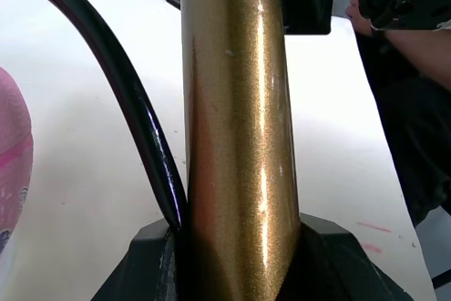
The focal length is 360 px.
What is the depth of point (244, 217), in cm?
7.7
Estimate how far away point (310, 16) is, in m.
0.159
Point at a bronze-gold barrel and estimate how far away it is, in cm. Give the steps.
Location: (239, 130)
Endpoints: (189, 190), (295, 186)
Apparent span = √((295 - 189)² + (190 - 186)²) = 106 px
Real span ≈ 2.5 cm
Depth = focal length · real span / apparent span = 360 · 2.5 / 106 = 8.5 cm
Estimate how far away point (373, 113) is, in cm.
35.3
